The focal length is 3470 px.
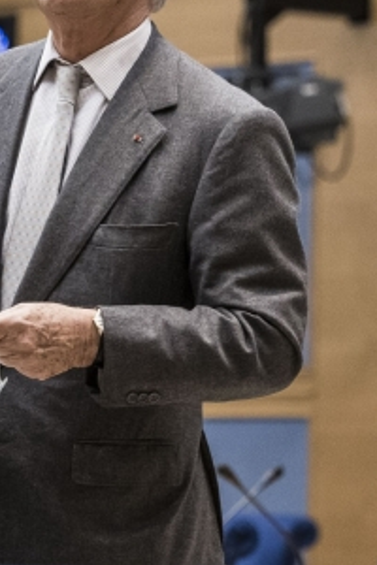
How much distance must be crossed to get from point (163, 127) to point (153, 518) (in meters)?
0.55

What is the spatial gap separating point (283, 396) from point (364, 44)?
142cm

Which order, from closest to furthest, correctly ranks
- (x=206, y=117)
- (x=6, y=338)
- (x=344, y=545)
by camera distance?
(x=6, y=338) → (x=206, y=117) → (x=344, y=545)

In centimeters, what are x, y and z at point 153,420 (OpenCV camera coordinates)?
(-4, 16, 412)

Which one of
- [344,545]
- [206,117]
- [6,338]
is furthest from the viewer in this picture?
[344,545]

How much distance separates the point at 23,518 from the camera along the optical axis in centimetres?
407

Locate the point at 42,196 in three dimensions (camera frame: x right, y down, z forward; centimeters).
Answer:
(-18, -11, 435)

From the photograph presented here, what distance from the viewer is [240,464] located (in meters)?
13.8

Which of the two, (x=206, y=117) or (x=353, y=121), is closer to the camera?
(x=206, y=117)

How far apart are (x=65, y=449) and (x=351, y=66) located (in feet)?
31.6

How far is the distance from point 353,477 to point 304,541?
271 cm

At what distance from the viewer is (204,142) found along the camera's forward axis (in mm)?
4333

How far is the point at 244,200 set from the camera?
419 cm

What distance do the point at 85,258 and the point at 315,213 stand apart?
949 centimetres

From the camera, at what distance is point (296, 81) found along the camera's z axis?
12.7m

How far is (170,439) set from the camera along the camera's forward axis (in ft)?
13.6

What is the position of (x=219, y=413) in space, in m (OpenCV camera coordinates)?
(0.12, 0.52, 13.87)

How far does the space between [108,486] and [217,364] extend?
22cm

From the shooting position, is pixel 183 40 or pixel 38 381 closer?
pixel 38 381

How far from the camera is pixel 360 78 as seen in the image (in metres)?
13.6

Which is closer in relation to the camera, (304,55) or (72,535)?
(72,535)

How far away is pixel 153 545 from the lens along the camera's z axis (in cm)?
407

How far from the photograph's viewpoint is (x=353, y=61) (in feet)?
44.7
